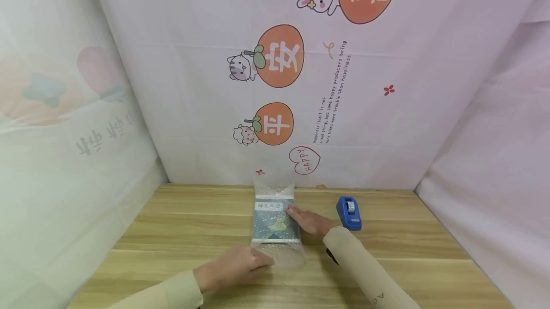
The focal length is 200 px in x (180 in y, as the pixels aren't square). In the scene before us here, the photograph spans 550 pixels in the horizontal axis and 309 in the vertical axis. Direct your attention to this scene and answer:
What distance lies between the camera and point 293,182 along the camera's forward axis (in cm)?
79.0

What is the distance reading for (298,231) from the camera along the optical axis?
624 millimetres

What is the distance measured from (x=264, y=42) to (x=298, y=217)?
52.2 centimetres

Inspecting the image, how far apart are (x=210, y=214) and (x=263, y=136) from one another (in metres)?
0.333

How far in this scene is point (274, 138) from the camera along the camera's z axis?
0.673 meters

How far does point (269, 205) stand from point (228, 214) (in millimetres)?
142

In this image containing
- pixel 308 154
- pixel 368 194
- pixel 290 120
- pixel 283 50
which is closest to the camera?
pixel 283 50

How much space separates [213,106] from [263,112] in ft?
0.503

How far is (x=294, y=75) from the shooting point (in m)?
0.553

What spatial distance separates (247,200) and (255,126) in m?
0.301

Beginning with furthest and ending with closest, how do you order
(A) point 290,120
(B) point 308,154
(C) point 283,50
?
(B) point 308,154, (A) point 290,120, (C) point 283,50

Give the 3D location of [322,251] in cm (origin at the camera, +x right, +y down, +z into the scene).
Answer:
(14.8, 30.5, 57.2)

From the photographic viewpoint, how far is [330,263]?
21.21 inches

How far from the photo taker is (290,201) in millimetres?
729

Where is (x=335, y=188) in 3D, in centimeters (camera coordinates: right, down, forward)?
(26.4, 15.6, 82.6)

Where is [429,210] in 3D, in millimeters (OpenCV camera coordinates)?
(562, 223, 721)

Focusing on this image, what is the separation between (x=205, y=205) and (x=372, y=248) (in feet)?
1.777

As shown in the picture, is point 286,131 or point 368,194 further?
point 368,194

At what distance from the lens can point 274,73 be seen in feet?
1.810

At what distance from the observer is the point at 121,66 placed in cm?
56.1

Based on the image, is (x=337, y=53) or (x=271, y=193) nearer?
(x=337, y=53)

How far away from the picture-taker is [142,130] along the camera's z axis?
67.7 cm
